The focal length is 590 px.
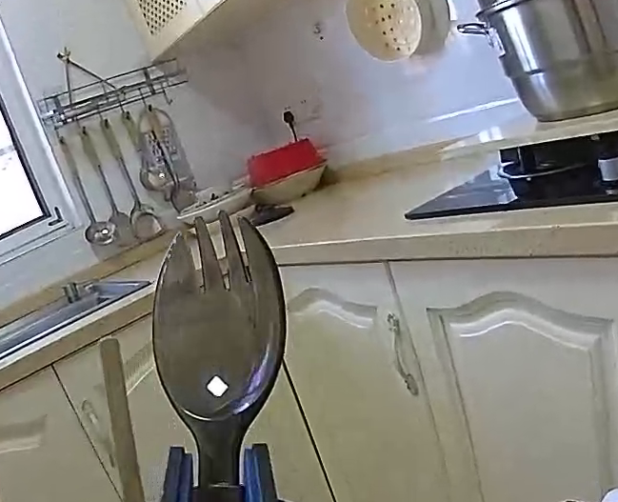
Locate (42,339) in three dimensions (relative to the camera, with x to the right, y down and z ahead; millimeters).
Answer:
(-438, 141, 895)

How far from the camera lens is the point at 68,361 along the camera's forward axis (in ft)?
2.867

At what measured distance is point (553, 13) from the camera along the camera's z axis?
60.5cm

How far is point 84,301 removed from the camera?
114.2cm

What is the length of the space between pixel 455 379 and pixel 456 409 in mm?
51

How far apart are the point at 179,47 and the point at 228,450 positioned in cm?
148.0

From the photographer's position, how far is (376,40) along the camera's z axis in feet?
3.949

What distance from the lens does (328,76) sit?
1.399 metres

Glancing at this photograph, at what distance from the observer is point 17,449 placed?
0.810 meters

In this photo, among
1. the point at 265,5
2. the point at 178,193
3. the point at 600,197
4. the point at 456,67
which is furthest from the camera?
the point at 178,193

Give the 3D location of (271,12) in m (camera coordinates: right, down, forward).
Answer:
(-0.076, -0.602, 1.403)

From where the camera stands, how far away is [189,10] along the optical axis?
1.273m

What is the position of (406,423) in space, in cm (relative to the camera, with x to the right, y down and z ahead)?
(15.5, 26.0, 87.5)

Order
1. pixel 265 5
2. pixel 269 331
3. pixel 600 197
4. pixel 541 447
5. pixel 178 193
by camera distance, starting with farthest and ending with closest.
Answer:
pixel 178 193
pixel 265 5
pixel 541 447
pixel 600 197
pixel 269 331

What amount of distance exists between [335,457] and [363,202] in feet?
1.609

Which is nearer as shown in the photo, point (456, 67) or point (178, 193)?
point (456, 67)

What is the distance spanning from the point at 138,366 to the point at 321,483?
18.67 inches

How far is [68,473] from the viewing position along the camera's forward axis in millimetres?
855

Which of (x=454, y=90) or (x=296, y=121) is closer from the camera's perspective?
(x=454, y=90)

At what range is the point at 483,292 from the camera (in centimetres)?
65.5

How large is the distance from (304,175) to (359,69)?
0.307 meters

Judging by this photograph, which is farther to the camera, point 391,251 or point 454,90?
point 454,90

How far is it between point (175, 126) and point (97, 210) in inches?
12.53
